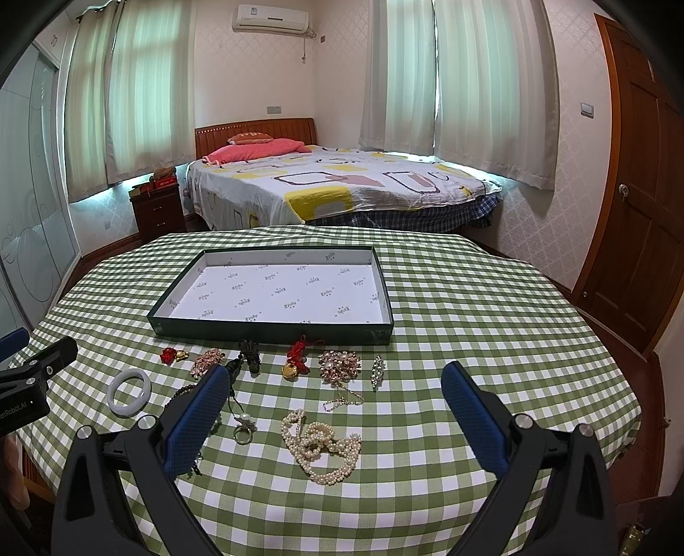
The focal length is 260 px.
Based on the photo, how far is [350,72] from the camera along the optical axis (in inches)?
74.36

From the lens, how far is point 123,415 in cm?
20.4

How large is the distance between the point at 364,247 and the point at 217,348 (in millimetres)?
300

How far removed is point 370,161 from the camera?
4.773 feet

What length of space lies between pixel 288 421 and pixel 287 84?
3.207 m

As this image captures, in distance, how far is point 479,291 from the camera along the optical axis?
413mm

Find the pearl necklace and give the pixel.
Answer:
(321, 445)

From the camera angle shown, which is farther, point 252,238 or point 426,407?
point 252,238

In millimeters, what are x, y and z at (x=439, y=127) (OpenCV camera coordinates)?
(764, -1199, 1489)

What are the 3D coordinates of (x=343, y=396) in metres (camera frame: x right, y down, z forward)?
(0.010, 0.104, 0.254)

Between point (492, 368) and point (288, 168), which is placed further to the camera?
point (288, 168)

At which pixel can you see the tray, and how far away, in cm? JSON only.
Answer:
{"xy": [273, 332], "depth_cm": 30.0}

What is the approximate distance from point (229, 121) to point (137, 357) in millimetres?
2729

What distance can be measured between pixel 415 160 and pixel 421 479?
2.019m

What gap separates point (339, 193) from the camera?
0.745m

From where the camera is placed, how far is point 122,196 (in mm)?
1751

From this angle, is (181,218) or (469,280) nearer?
(469,280)

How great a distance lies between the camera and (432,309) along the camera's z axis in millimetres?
371

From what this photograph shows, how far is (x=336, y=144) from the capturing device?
2.488 m
